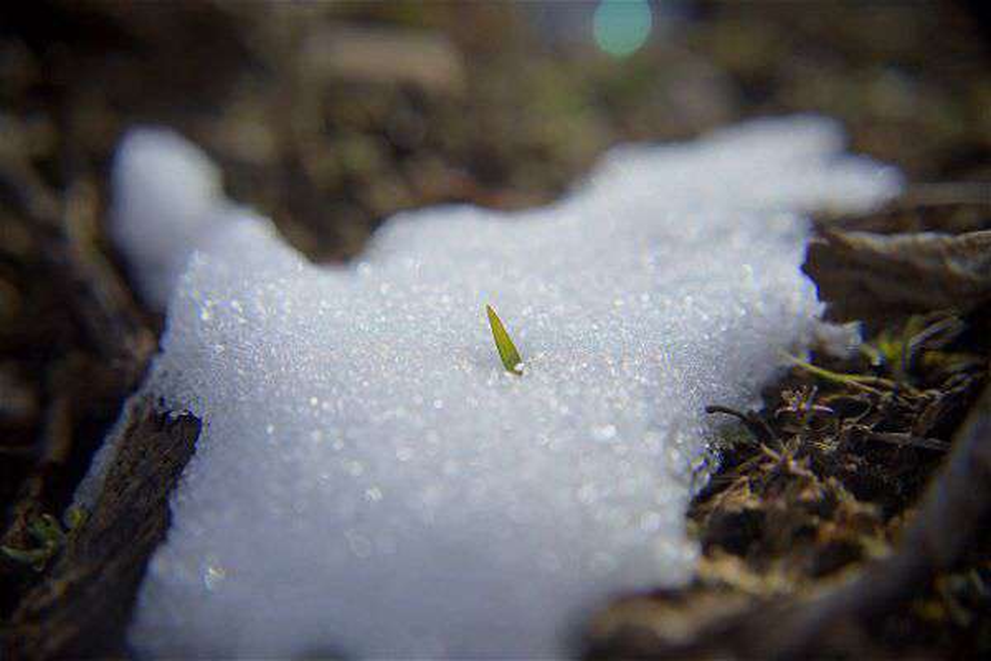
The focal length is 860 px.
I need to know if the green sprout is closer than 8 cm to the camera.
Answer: No
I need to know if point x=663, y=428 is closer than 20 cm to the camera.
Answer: Yes
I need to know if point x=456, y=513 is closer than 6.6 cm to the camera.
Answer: No
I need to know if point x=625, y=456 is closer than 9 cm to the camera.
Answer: No
